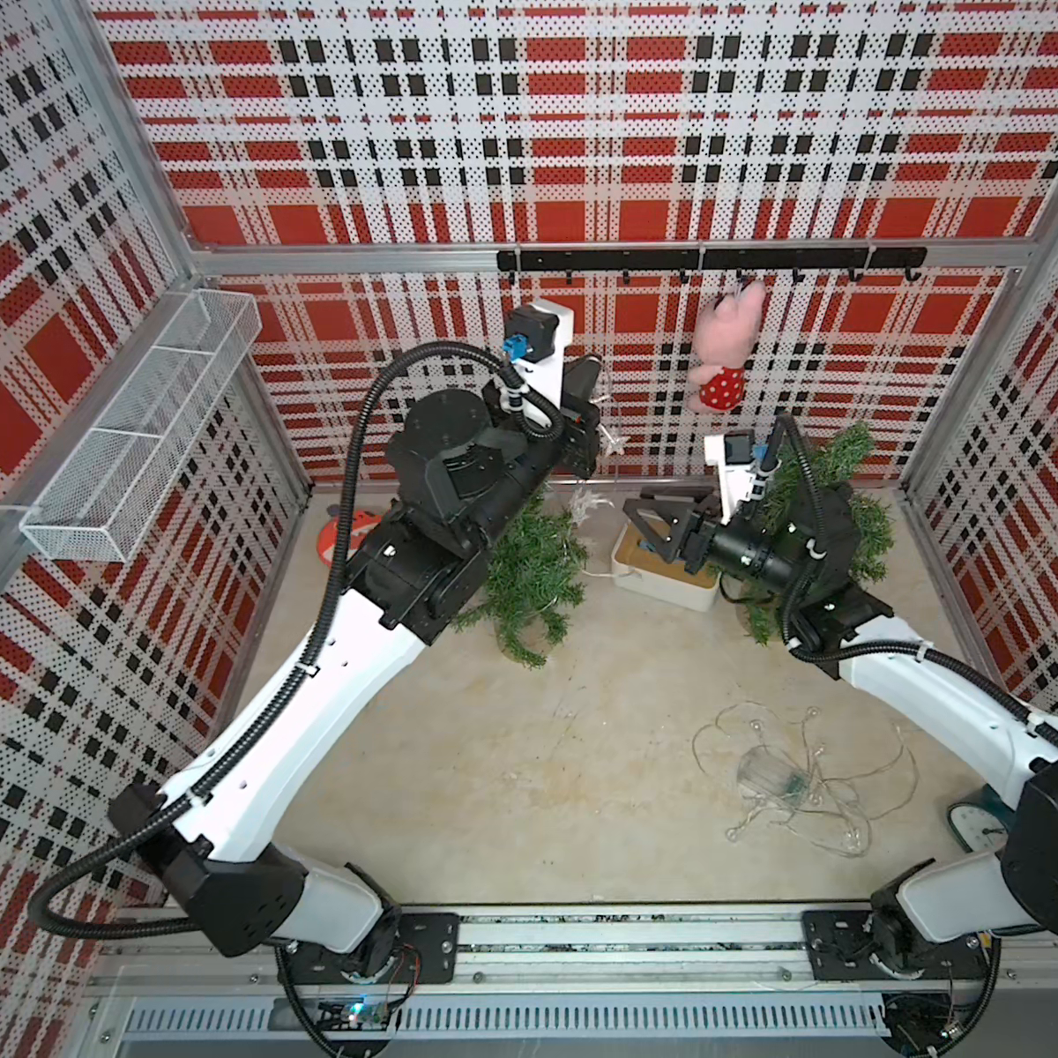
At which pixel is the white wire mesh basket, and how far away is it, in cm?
(100, 504), 69.6 cm
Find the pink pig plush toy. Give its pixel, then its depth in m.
(727, 326), 0.929 m
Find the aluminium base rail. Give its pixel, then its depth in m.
(522, 975), 0.743 m
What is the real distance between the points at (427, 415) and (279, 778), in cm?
25.2
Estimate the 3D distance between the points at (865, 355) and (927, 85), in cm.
38.7
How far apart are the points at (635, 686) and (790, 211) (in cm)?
70.5
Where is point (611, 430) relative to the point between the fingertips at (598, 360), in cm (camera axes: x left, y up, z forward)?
-1.5, -5.2, 6.1
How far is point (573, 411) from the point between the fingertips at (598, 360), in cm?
9.7
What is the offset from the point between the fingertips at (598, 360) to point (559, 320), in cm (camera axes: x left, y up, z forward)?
3.1, -0.5, -11.6
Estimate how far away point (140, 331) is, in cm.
82.3
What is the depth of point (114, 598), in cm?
78.5
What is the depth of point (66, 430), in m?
0.699
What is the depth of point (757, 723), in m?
0.918
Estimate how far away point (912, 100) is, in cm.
78.5
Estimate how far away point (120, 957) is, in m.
0.761
